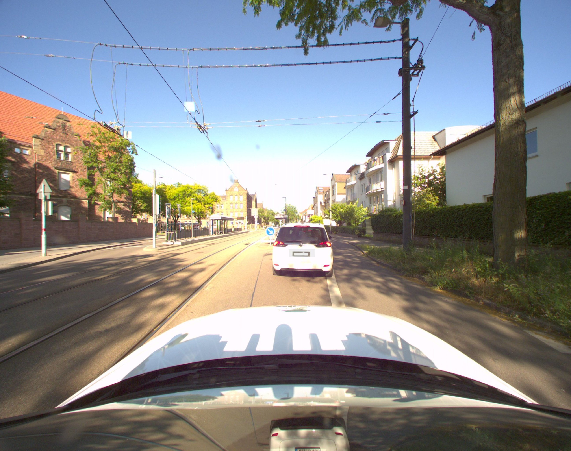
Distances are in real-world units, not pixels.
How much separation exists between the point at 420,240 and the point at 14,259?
21118mm

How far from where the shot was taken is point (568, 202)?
6.05 meters

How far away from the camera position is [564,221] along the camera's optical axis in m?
6.20

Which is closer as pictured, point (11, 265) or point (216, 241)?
point (11, 265)

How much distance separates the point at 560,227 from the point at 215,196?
59907mm

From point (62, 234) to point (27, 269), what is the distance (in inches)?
529

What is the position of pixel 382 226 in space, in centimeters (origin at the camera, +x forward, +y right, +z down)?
(1712, 748, 22)

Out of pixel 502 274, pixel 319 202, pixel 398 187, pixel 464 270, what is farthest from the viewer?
pixel 319 202

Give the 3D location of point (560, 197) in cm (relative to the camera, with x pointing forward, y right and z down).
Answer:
(623, 789, -77)

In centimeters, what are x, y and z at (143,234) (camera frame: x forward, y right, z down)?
(3164, -2159, 152)

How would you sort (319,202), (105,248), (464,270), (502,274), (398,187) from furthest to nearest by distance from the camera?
(319,202) > (398,187) > (105,248) > (464,270) > (502,274)

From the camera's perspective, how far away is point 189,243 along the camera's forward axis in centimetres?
1922

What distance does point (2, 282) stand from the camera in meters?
6.44

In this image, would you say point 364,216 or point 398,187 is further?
point 364,216

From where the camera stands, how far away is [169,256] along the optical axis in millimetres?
11473

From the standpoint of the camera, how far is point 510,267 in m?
4.52

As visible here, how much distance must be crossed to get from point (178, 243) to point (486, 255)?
18.6m

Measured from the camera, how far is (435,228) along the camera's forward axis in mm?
11276

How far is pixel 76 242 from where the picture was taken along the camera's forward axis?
64.6ft

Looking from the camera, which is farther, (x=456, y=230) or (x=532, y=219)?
(x=456, y=230)

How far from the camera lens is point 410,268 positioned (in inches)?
250

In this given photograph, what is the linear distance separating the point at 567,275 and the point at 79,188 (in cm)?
4358

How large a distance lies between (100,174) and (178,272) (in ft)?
130
